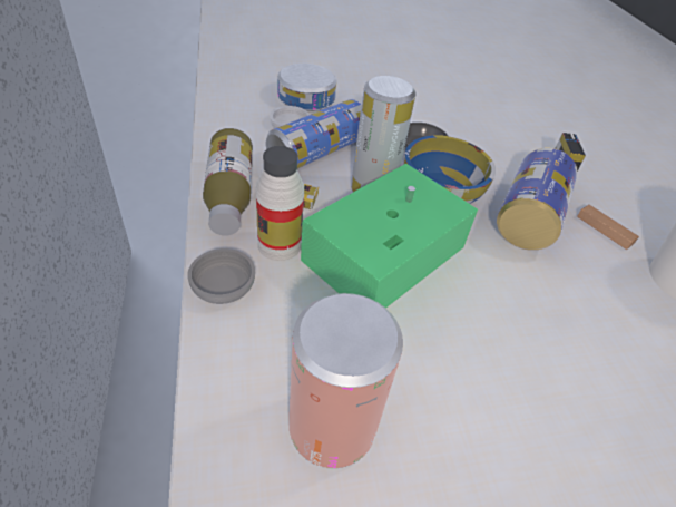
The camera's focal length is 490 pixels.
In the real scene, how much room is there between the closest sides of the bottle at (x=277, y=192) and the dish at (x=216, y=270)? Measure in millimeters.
22
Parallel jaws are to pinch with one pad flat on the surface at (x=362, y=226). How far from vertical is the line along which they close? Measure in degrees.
0
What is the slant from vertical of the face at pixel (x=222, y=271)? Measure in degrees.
88
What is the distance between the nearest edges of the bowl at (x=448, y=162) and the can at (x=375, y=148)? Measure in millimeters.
6
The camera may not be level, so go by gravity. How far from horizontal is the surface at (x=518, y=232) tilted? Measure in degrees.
90
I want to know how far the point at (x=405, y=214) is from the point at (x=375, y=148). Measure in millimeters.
86
